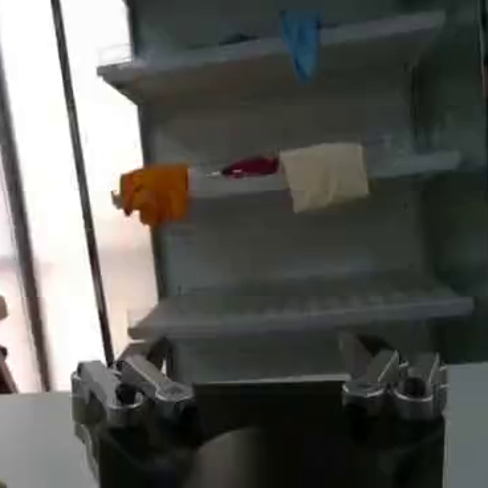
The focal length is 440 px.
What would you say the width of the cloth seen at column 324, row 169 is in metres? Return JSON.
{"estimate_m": 0.193}

